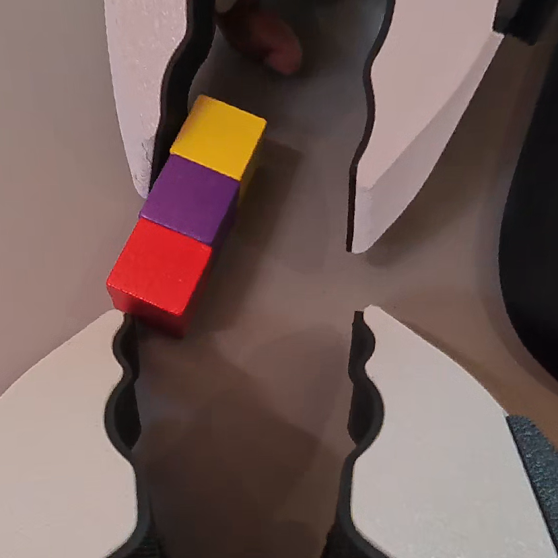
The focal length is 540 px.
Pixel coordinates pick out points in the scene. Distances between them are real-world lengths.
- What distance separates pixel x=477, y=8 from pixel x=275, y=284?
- That's roughly 7.8 cm.
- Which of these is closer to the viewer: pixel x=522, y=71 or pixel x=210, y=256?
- Pixel x=210, y=256 is the nearer one.
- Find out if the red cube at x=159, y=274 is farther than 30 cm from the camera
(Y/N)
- N.
